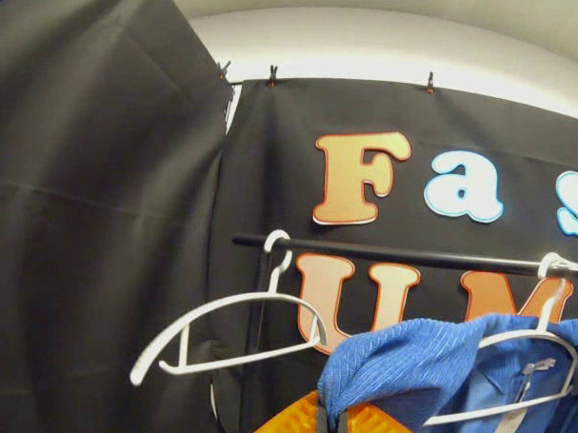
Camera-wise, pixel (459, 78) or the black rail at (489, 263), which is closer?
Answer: The black rail at (489, 263).
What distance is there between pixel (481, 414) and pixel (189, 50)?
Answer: Roughly 43.3in.
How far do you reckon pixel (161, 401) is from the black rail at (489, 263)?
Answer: Roughly 32.3in.
